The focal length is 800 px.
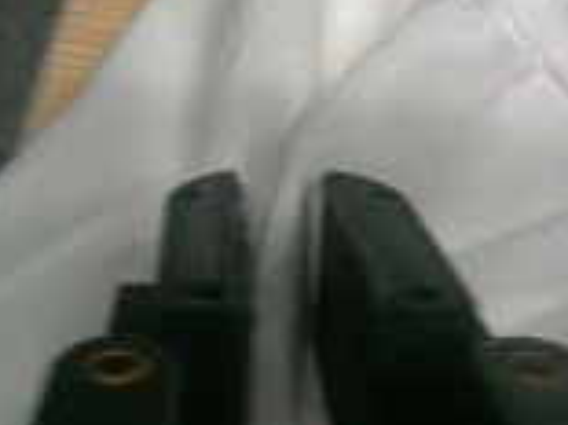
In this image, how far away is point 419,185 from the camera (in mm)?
127

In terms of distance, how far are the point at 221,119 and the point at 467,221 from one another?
0.135 feet

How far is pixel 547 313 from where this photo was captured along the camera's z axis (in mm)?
119

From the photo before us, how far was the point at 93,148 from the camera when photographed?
4.73 inches

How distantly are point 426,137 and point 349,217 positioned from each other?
0.126 feet

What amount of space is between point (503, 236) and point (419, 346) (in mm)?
53

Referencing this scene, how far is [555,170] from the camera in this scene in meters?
0.13

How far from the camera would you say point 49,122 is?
11.9 cm

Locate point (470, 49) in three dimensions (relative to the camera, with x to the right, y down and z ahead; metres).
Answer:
(0.031, -0.028, 0.139)

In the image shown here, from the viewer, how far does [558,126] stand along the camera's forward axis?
13.8 cm

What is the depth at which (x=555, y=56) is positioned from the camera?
143 mm

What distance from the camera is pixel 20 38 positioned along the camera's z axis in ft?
2.75

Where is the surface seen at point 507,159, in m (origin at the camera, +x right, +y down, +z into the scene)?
(0.036, -0.009, 0.133)

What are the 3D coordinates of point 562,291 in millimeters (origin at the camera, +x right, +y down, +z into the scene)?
(41, 12, 122)

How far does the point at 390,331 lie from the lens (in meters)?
0.08
